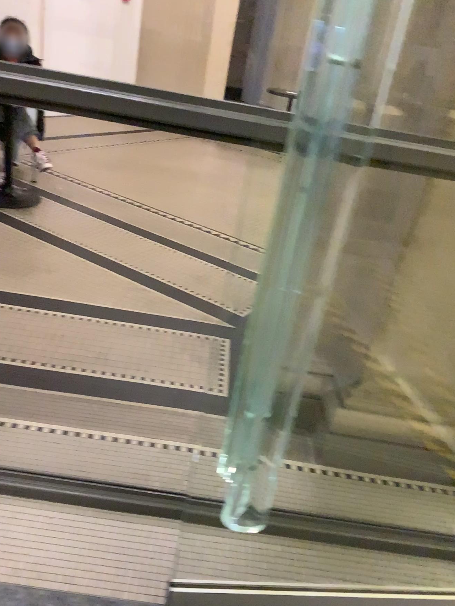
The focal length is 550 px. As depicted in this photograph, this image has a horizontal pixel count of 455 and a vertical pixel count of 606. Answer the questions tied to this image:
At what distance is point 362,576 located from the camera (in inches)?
60.5

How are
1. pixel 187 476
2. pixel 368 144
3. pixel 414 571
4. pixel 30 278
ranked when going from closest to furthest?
pixel 368 144, pixel 30 278, pixel 414 571, pixel 187 476

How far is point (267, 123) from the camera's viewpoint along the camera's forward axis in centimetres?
115

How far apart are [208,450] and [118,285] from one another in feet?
2.67

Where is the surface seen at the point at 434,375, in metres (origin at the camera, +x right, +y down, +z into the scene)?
(0.71, 0.25, 1.89)

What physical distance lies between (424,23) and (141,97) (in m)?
0.97

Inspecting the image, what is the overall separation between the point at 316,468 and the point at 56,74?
1.49 metres

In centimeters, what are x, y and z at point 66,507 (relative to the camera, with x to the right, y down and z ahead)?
(-46, 59, 159)

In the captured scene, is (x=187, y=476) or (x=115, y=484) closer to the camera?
(x=115, y=484)

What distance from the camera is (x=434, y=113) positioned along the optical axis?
1631 millimetres

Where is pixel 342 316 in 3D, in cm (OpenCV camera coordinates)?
(42, 5, 203)

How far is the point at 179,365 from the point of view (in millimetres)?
1424

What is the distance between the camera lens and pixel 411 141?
1.17 m

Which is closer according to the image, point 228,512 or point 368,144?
point 368,144

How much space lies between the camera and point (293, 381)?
3.48 feet

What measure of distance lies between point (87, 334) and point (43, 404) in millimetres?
580

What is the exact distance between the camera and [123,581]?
1410mm

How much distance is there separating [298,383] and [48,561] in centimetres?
86

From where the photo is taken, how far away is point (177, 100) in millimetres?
1145

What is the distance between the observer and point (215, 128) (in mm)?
1138

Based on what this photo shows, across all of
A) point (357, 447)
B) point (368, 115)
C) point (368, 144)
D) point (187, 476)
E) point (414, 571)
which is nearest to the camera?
point (368, 144)

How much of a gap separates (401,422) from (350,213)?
2.46 ft
